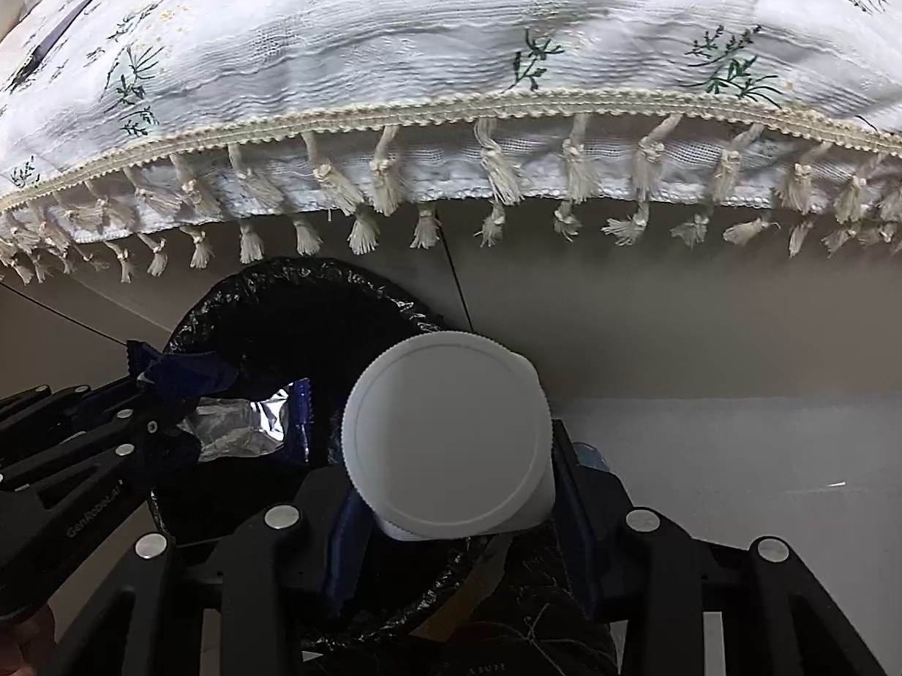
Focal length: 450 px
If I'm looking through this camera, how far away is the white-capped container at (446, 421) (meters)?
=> approx. 0.074 meters
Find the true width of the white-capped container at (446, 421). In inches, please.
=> approx. 1.4 inches
